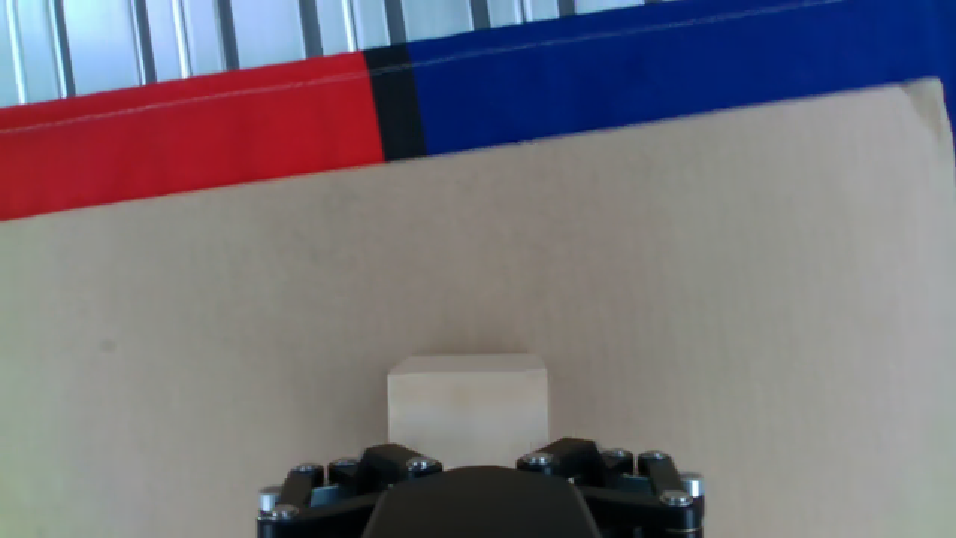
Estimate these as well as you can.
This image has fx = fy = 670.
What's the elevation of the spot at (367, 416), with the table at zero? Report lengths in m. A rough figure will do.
Relative to the table, the height of the spot at (367, 416) is 0.00 m.
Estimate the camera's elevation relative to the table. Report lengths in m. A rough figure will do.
The lens's height over the table is 0.32 m.
